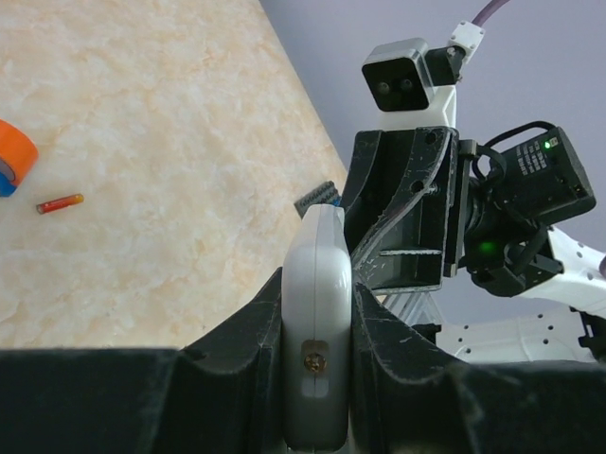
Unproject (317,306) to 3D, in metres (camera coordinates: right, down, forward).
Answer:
(0.003, 0.019, 0.095)

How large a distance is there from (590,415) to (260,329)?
69 mm

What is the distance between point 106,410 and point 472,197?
1.011 feet

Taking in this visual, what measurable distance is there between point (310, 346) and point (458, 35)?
24.5cm

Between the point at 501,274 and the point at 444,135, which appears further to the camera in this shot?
the point at 501,274

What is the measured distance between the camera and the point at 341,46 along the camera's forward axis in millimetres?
849

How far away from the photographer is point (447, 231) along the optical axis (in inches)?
10.38

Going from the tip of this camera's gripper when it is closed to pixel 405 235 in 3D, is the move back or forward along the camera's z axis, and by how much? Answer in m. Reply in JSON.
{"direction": "forward", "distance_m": 0.101}

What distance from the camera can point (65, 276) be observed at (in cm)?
41.1

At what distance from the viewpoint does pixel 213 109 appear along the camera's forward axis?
0.638 m

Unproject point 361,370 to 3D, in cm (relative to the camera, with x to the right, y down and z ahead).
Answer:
(1.2, 3.0, 8.6)

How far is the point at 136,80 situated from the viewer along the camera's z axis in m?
0.548

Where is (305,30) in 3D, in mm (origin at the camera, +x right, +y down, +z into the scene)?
(5, -422, 876)

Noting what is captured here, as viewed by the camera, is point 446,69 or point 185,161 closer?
point 446,69

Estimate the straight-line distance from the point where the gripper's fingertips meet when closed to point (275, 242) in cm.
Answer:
49.8

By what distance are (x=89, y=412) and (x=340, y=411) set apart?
2.91 inches

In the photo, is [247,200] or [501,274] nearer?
[501,274]

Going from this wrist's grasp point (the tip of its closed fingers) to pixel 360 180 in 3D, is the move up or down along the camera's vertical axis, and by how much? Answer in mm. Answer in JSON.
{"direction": "up", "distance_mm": 50}

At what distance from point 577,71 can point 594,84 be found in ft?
0.115

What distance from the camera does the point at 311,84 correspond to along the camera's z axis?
91.3 centimetres

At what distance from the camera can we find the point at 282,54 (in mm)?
833

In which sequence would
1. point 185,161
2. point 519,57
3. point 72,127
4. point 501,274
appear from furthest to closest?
point 519,57, point 185,161, point 72,127, point 501,274

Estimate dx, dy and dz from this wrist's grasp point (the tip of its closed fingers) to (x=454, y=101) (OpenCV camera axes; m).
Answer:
(0.096, -0.103, 0.119)

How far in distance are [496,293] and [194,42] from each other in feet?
1.882

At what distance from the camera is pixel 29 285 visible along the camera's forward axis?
15.21 inches

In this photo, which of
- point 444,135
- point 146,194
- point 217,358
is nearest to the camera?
point 217,358

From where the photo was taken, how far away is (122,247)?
0.462 m
